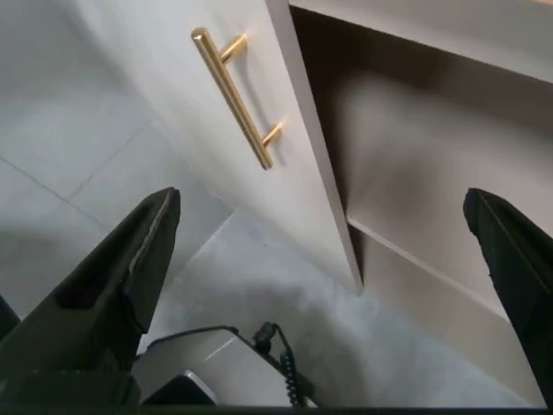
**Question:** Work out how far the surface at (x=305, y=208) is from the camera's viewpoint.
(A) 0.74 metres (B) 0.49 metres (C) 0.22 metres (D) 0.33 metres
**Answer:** B

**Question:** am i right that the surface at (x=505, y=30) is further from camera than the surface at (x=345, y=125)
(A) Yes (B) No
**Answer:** B

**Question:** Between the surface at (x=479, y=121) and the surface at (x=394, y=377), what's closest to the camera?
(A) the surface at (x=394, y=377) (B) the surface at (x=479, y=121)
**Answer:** B

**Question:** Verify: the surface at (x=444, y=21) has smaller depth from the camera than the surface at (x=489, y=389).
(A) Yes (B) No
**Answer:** A

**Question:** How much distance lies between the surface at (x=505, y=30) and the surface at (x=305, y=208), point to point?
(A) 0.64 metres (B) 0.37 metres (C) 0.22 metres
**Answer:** B

